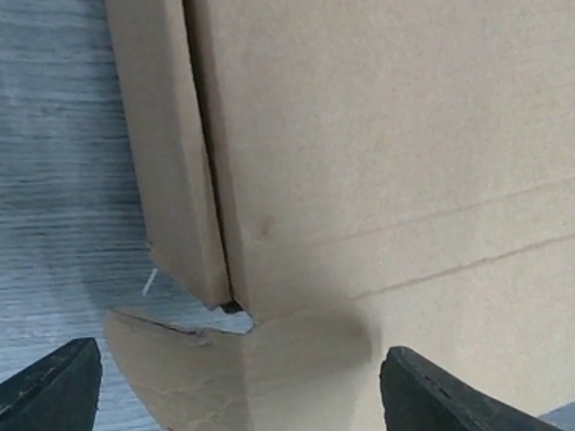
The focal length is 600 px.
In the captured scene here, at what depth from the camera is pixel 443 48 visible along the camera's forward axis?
5.85 inches

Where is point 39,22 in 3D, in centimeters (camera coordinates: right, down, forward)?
(-7.1, -5.5, 17.1)

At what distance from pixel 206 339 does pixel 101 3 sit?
10.4 cm

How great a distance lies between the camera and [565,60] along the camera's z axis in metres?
0.166

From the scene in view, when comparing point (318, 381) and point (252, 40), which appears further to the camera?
point (318, 381)

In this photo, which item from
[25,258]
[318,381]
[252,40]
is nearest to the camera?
[252,40]

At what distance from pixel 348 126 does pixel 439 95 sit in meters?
0.026

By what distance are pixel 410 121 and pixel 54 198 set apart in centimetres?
10.8

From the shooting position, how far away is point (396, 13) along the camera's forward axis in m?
0.141

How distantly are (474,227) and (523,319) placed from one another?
0.036 m

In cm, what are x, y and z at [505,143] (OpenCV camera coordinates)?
(5.6, -1.8, 16.2)

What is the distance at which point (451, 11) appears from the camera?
14.8 centimetres

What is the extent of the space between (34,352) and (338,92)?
0.420 ft

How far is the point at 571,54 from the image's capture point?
0.548 ft

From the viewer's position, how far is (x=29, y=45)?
0.561ft

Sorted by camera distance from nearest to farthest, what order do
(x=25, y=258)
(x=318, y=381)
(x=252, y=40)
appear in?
(x=252, y=40), (x=318, y=381), (x=25, y=258)

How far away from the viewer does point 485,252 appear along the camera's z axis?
0.542 ft

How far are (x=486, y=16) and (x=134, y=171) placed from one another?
0.360 ft

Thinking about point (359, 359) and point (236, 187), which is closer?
point (236, 187)

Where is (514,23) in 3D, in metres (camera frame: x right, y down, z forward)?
(0.055, -0.047, 0.157)

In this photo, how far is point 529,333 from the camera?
179 mm

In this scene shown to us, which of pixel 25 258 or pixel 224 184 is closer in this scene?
pixel 224 184

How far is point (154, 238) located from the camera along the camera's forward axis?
0.184 metres
